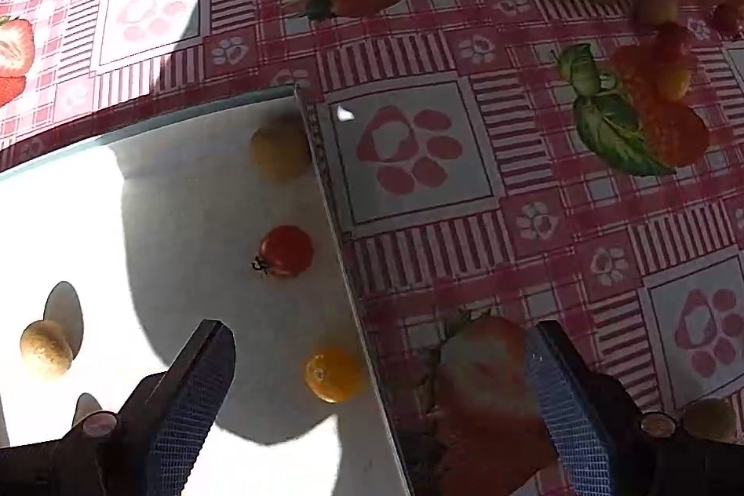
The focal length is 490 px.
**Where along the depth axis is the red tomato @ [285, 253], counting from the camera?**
189 mm

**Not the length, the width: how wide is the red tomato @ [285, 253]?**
22 mm

